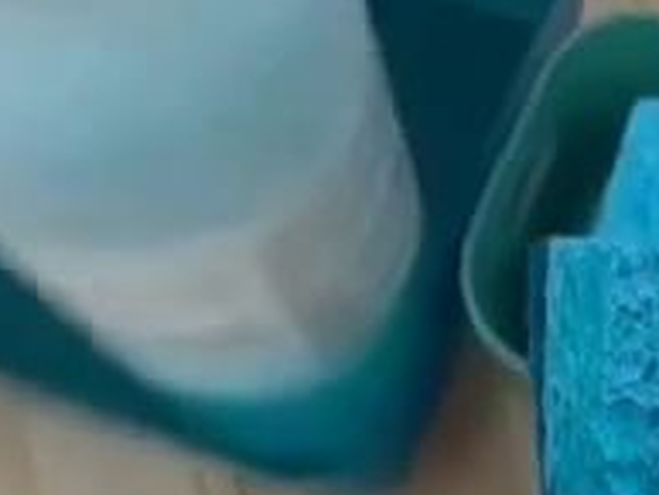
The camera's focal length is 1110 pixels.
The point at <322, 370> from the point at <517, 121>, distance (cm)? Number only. 8
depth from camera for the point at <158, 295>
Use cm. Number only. 21
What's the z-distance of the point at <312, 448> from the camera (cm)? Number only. 26
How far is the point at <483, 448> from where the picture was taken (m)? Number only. 0.30
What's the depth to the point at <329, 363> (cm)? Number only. 25
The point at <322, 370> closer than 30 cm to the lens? yes
